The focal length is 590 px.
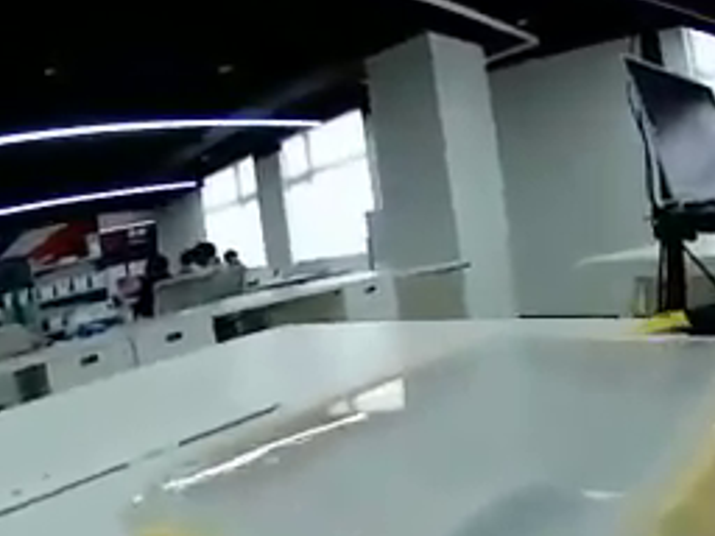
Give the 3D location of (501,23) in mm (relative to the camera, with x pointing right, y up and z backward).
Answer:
(1067, 2030, -4419)

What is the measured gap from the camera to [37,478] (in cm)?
44.2

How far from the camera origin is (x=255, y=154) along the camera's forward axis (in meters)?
6.144

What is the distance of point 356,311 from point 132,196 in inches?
167.63

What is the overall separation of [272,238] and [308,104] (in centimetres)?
142.5

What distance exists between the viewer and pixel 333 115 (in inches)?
232.50

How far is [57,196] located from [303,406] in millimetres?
6455

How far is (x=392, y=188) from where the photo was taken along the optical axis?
4735 mm

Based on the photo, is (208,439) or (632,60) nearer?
(208,439)

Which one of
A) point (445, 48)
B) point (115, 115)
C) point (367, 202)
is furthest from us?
point (367, 202)

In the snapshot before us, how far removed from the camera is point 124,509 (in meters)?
0.346

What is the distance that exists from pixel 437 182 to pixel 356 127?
5.614ft

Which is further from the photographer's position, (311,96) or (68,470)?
(311,96)

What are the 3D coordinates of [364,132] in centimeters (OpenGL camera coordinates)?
(3.9, 135.0, -577.3)

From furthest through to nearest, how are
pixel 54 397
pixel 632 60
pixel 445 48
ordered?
1. pixel 445 48
2. pixel 54 397
3. pixel 632 60

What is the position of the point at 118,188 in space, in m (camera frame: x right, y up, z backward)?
(-2.662, 0.968, -6.171)

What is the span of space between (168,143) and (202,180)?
1.869 ft

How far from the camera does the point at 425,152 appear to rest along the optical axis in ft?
14.621

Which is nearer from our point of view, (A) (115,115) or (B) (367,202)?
(A) (115,115)

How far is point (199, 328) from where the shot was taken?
2.550 meters

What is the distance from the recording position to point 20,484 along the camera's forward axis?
434 millimetres

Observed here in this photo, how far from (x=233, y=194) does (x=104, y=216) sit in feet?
5.239

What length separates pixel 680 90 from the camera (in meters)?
0.875
